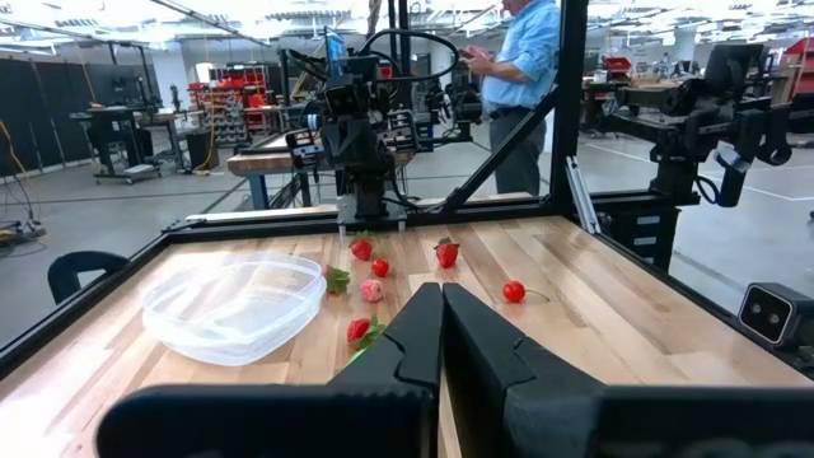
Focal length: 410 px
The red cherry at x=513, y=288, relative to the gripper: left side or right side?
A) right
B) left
A
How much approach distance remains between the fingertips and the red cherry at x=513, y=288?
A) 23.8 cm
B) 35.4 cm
B
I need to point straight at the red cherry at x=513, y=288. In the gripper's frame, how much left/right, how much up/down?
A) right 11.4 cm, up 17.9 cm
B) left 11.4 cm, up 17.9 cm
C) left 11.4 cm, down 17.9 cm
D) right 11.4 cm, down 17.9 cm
D
